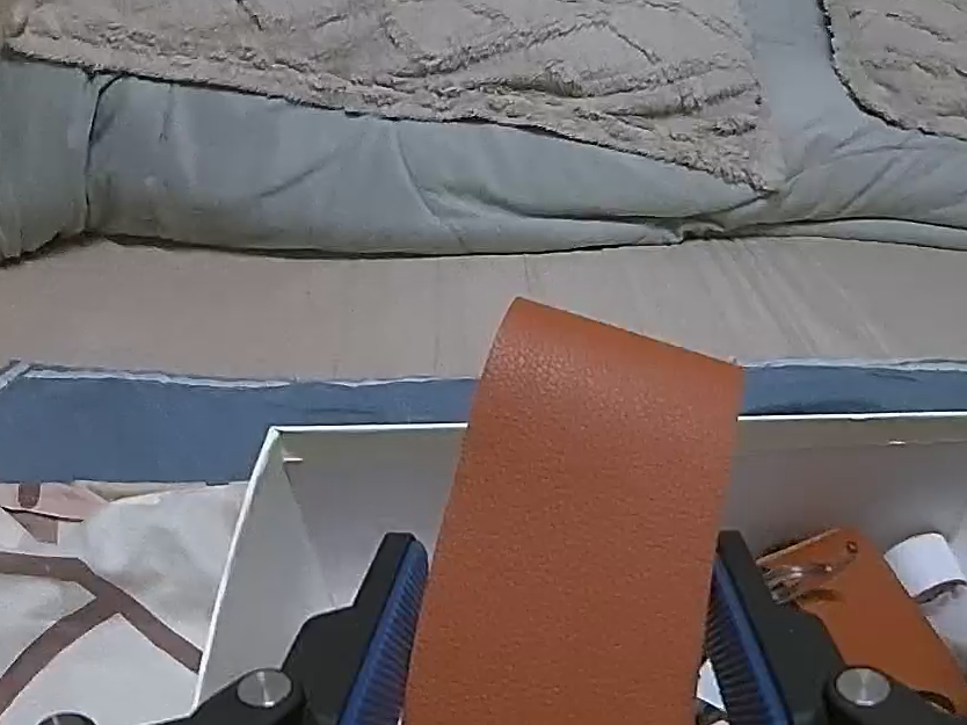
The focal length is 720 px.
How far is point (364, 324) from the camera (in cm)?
46.9
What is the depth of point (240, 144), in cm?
48.4
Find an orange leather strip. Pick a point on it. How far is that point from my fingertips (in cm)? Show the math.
Where the fingertips would meet: at (554, 557), depth ≈ 13.1 cm
Orange leather strip: at (559, 642), depth ≈ 9.9 cm
Ahead = object depth − fingertip depth = 9.9 − 13.1 = -3.2 cm
Right of the fingertips ≈ 0.1 cm
Down from the fingertips ≈ 0.5 cm
Straight-line distance = √(ahead² + right² + down²) = √((-3.2)² + 0.1² + 0.5²) = 3.2 cm
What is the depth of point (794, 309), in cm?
52.8
